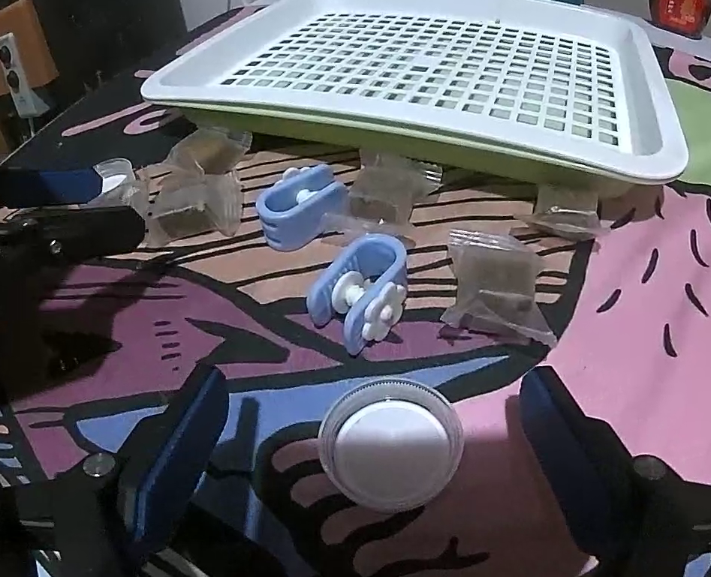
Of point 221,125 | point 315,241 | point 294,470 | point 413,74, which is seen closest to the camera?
point 294,470

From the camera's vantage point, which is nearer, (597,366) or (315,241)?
(597,366)

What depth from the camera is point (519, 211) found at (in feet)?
0.649

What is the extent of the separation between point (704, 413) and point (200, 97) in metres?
0.277

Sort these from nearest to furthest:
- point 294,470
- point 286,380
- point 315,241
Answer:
point 294,470 < point 286,380 < point 315,241

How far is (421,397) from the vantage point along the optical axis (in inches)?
5.48

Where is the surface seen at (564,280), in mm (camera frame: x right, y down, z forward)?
(82, -2, 170)

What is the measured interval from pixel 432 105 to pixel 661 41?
1.109 ft

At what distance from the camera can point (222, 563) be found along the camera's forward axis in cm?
11.4

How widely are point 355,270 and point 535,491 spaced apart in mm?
96

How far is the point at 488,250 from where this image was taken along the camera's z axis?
0.536 ft

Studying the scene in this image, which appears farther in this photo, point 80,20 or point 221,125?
point 80,20

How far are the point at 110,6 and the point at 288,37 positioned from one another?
27.4 cm

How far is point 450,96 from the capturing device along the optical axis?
0.254 meters

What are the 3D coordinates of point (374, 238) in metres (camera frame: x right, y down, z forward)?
(0.007, -0.018, 0.167)

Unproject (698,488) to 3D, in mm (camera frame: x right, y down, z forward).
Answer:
(59, 37, 58)

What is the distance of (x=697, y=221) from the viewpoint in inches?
7.11

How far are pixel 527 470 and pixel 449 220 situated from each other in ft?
0.370

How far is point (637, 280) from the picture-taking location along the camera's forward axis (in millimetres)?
164

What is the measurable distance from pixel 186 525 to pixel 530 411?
4.14 inches

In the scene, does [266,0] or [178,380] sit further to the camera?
[266,0]

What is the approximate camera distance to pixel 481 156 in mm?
197

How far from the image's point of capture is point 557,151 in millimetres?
168
